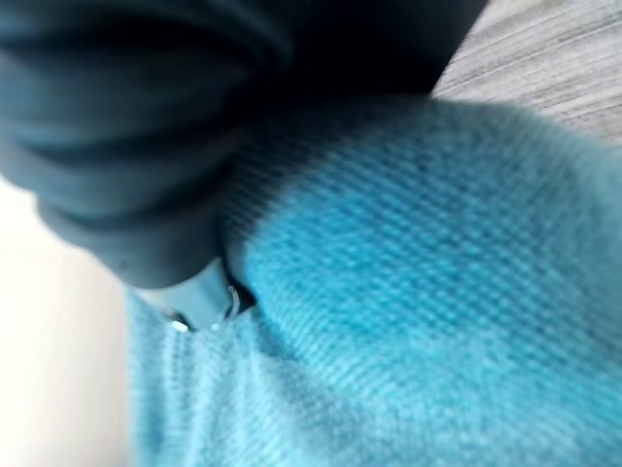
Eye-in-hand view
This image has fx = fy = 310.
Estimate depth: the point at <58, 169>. Its depth is about 2.6 in.
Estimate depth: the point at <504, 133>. Its depth is about 2.8 in.
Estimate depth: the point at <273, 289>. Its depth is about 3.7 in.
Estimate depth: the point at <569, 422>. Its depth is about 2.8 in.
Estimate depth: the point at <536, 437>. Its depth is about 2.9 in.
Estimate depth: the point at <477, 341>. Its depth is about 2.8 in.
